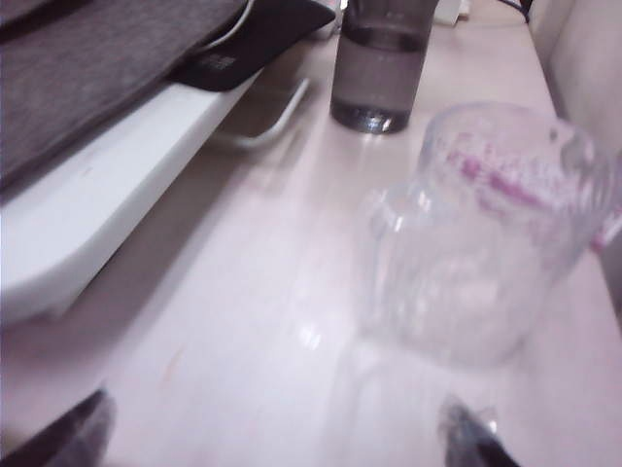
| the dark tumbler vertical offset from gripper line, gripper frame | 0.03 meters up |
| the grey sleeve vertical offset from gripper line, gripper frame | 0.03 meters up |
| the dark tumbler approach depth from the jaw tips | 0.31 meters |
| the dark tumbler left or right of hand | right |
